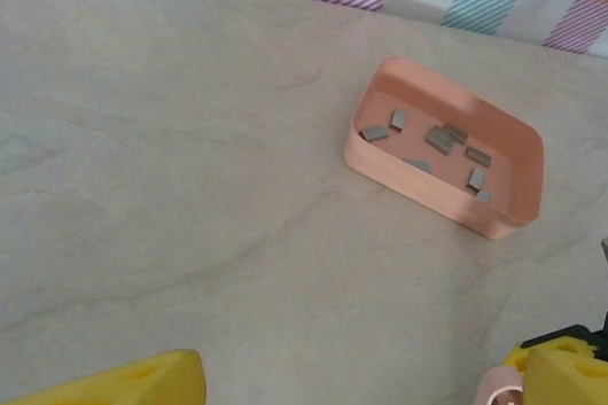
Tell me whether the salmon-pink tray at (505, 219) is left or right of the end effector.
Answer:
Right
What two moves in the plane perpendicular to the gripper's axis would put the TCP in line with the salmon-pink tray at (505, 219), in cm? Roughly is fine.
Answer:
Right: 12 cm, then down: 10 cm
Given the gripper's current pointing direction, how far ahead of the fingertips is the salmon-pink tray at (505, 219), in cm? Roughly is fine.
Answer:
26 cm
